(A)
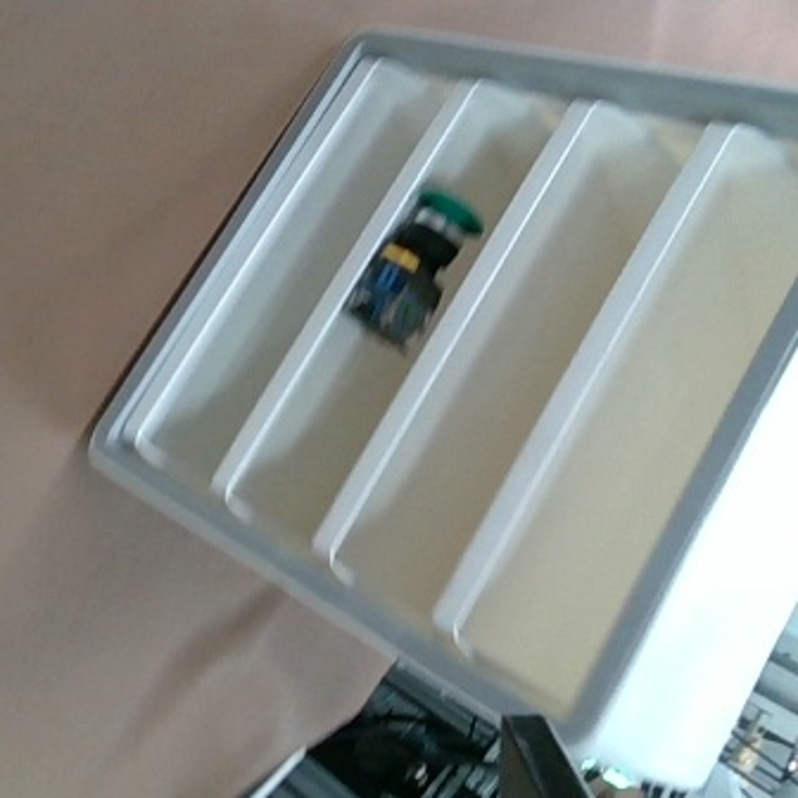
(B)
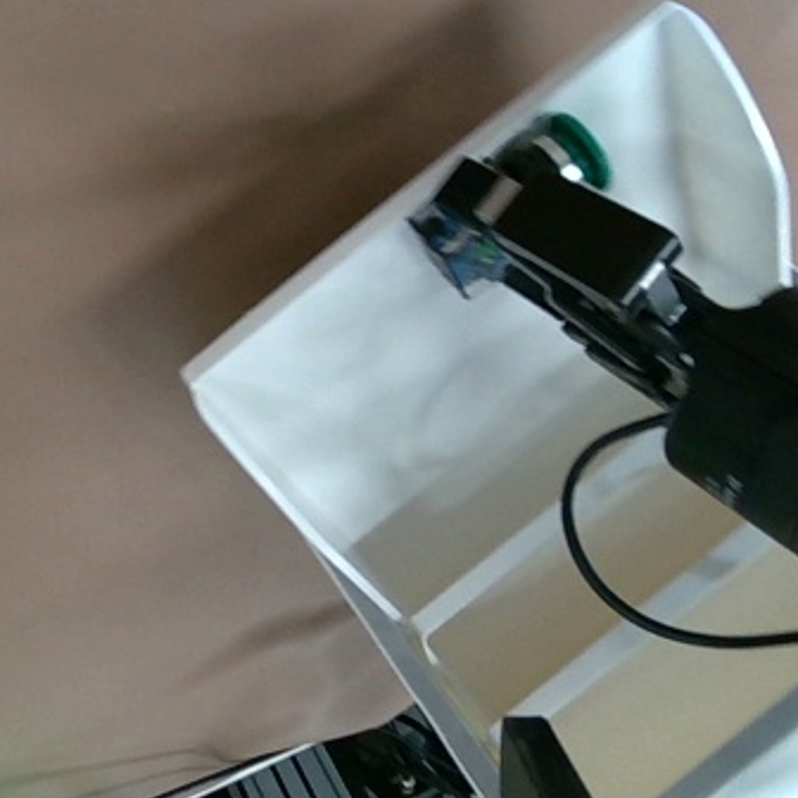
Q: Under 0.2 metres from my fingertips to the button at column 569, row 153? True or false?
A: False
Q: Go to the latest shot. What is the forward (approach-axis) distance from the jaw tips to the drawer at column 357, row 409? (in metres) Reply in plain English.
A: The approach-axis offset between the TCP and the drawer at column 357, row 409 is 0.300 metres.
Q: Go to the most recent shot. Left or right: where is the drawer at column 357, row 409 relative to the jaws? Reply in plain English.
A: Horizontally, the drawer at column 357, row 409 is offset from the gripper to the right.
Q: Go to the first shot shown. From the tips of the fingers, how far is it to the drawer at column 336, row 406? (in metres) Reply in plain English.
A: Measured at the fingertips, my distance to the drawer at column 336, row 406 is 0.292 metres.
